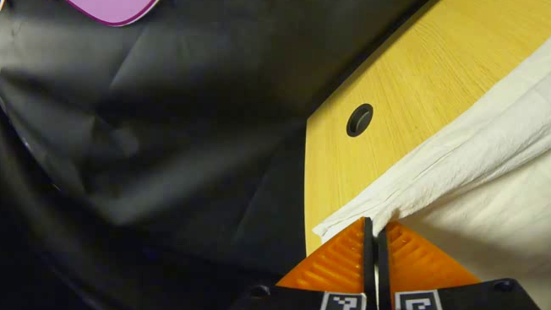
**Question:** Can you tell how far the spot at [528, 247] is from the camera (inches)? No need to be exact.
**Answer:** 4 inches

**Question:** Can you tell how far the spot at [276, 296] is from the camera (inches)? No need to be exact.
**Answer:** 3 inches

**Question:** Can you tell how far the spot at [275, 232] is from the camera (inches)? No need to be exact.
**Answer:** 27 inches

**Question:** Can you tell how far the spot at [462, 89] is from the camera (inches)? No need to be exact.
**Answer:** 8 inches

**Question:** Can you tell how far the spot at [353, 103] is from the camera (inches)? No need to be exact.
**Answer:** 16 inches

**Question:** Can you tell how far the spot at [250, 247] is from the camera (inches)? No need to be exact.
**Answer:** 27 inches

